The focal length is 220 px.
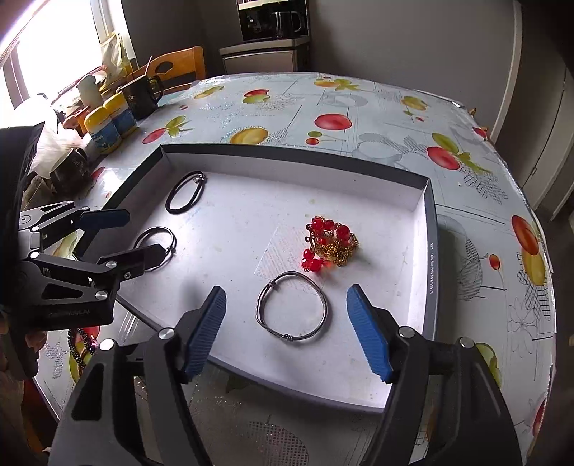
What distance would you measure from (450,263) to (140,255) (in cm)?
23.8

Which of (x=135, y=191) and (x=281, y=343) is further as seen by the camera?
(x=135, y=191)

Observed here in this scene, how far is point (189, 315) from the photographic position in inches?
3.27

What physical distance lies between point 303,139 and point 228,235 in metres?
0.162

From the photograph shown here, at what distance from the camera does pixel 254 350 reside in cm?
12.7

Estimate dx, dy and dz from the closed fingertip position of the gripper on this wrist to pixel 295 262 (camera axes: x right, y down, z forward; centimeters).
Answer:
(0.7, -1.7, 3.1)

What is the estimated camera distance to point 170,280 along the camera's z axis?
161 mm

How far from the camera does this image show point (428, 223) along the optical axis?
0.134m

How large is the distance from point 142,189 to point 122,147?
26.0 centimetres

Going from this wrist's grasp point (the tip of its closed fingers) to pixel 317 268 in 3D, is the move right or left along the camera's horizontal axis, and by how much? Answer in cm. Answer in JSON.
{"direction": "right", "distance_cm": 2.2}

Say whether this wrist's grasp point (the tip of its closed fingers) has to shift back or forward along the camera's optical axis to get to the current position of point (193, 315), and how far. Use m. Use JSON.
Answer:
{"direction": "back", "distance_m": 0.046}

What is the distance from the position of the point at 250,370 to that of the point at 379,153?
0.831 feet

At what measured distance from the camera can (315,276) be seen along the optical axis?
15.2 cm

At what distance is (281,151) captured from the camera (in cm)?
18.5

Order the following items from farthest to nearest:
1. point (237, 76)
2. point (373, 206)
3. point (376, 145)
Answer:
point (237, 76) → point (376, 145) → point (373, 206)

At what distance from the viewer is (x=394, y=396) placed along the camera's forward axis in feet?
0.146

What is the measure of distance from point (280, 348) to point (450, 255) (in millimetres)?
157

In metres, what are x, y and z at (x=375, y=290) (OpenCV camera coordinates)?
(0.064, 0.039, 0.141)

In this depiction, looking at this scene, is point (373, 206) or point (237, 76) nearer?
point (373, 206)

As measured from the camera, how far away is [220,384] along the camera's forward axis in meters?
0.116

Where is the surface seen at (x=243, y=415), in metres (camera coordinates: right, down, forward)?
(-0.026, 0.114, 0.103)

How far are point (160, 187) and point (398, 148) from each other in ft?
0.986

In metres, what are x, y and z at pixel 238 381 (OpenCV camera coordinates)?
(-0.030, 0.094, 0.117)

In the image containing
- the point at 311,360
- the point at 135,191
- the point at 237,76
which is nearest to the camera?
the point at 311,360

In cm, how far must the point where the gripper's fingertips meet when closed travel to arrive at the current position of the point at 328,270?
4.1

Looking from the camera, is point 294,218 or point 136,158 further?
point 136,158

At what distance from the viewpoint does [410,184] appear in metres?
0.158
